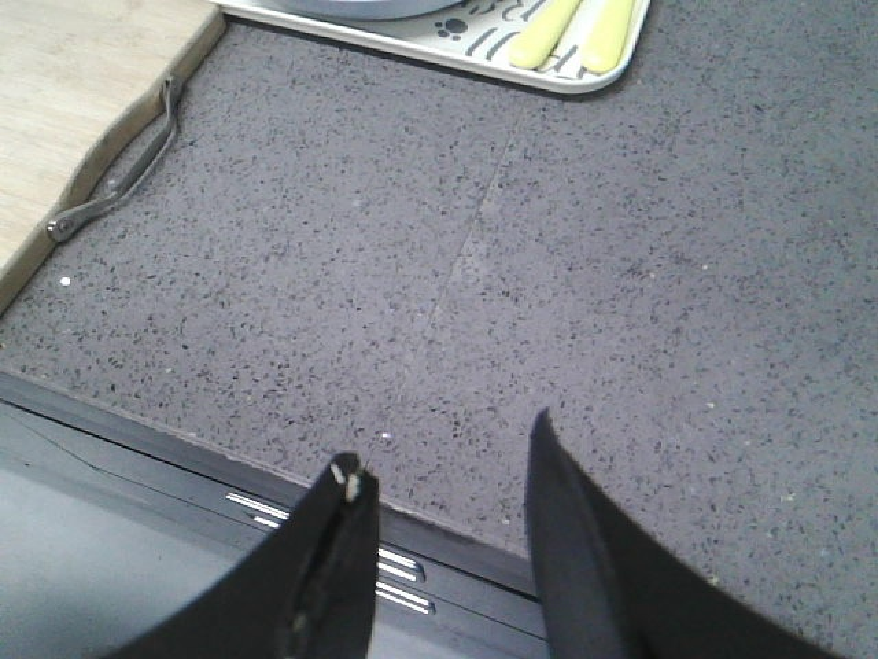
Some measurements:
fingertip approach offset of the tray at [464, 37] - 13.3 in
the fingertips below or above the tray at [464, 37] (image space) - below
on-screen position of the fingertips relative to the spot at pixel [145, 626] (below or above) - above
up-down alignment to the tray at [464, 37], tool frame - 3.3 in up
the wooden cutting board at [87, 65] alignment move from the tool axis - 7.9 in to the left, 2.6 in up
